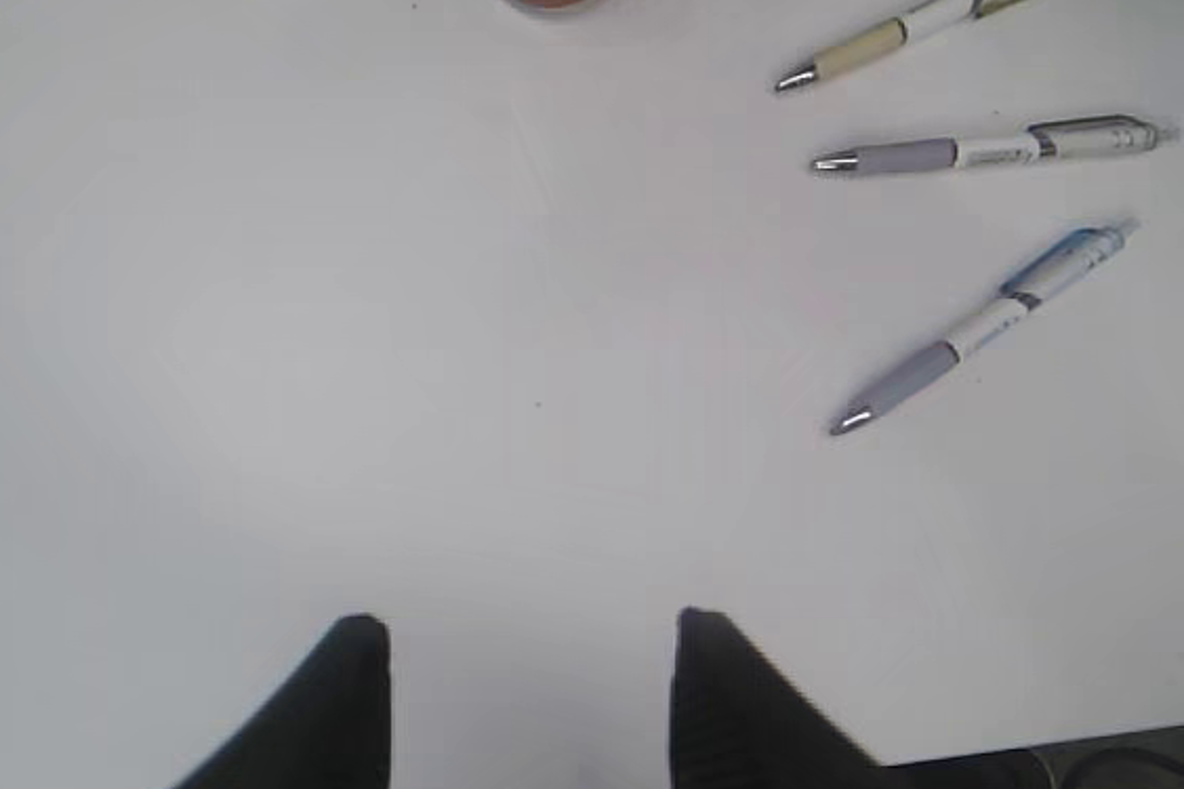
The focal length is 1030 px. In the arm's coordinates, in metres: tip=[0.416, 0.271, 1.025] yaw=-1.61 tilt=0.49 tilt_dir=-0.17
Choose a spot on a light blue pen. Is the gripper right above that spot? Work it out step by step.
Light blue pen: at (1088, 249)
Where the gripper would land: (470, 583)
Error right in the picture ≈ 0.236 m
Error up in the picture ≈ 0.131 m
Picture right, in the arm's axes = (cos(yaw), sin(yaw)) = (cos(-1.61), sin(-1.61)) = (-0.039, -0.999)
Picture up, in the arm's axes = (-sin(yaw), cos(yaw)) = (0.999, -0.039)
Move = error right * picture right + error up * picture up = 0.236 * (-0.039, -0.999) + 0.131 * (0.999, -0.039) = (0.122, -0.241) m
New position = tip + move = (0.416, 0.271) + (0.122, -0.241) = (0.538, 0.030) m
Length of the move = sqrt(0.122^2 + (-0.241)^2) = 0.270 m
Lined up (within 0.02 m)? 0.270 >= 0.02, so no
